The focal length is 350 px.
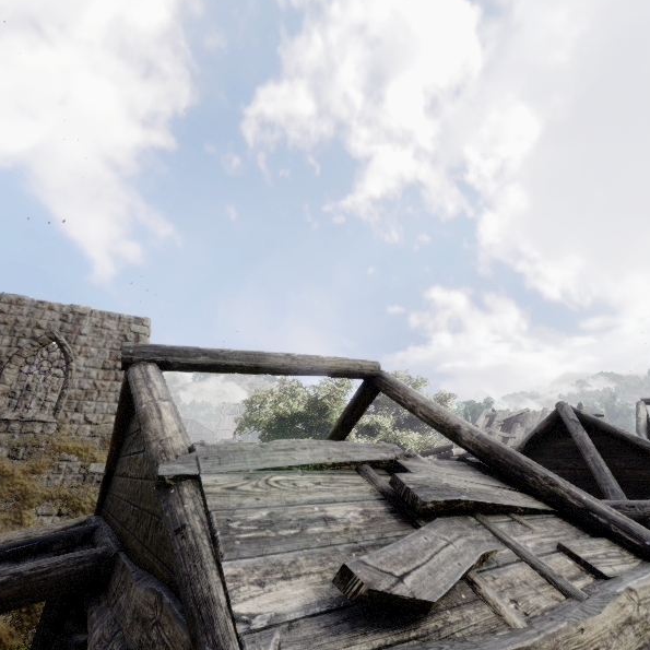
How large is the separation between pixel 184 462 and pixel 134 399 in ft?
6.54

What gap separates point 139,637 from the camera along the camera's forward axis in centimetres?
254

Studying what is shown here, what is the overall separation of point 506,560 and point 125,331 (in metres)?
15.4

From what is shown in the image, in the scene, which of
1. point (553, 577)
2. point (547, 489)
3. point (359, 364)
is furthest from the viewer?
point (359, 364)

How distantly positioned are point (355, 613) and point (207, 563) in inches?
37.5

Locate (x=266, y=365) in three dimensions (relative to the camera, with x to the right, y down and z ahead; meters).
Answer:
(-1.10, 0.78, 6.61)

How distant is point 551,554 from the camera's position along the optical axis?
337cm

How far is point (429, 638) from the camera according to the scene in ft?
6.84

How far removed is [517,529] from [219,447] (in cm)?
319

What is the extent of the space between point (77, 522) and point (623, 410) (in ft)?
210

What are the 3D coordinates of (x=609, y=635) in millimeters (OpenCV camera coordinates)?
(2129, 2330, 2610)

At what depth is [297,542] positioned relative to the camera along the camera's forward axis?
254 cm

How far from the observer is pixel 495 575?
282 centimetres

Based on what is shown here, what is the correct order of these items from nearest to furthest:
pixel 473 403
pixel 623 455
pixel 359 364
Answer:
pixel 359 364 < pixel 623 455 < pixel 473 403

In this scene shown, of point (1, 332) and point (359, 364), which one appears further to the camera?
point (1, 332)

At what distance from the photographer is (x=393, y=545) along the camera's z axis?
250cm

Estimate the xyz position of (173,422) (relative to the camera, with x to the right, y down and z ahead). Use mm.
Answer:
(-1688, 1097, 3957)

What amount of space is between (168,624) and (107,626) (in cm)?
177

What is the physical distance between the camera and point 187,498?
9.06ft

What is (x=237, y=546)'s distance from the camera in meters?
2.34

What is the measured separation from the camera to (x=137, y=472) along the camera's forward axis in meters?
4.57

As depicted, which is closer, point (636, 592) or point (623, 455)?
point (636, 592)

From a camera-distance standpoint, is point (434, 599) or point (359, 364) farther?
point (359, 364)
